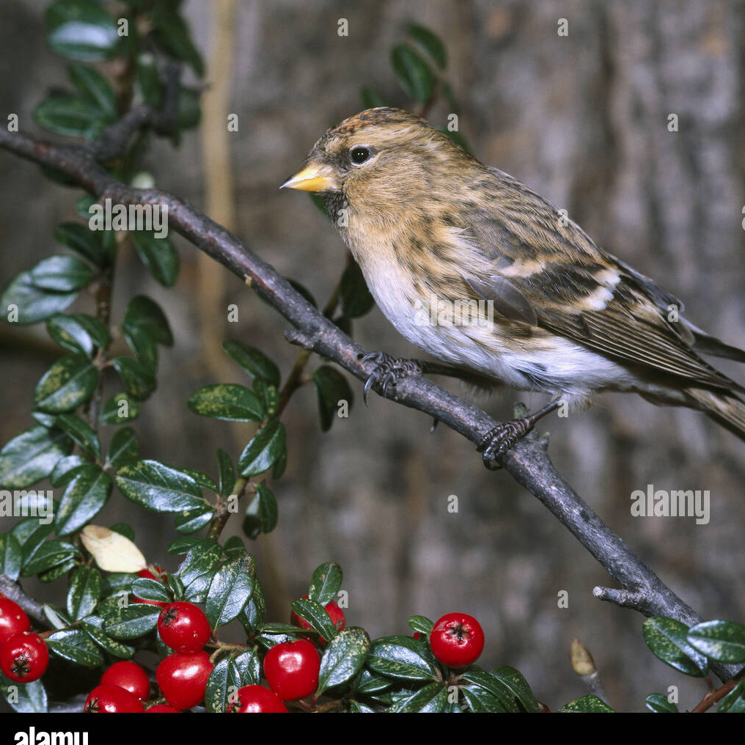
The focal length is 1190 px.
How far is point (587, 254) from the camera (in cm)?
22.8
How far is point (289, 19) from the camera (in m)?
0.295
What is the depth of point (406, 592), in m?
0.306
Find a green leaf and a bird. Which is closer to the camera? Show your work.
Green leaf: at (158, 487), depth ≈ 17.8 cm
Bird: at (515, 287), depth ≈ 22.0 cm
Compare the depths: 17.8 < 22.0
Closer: green leaf
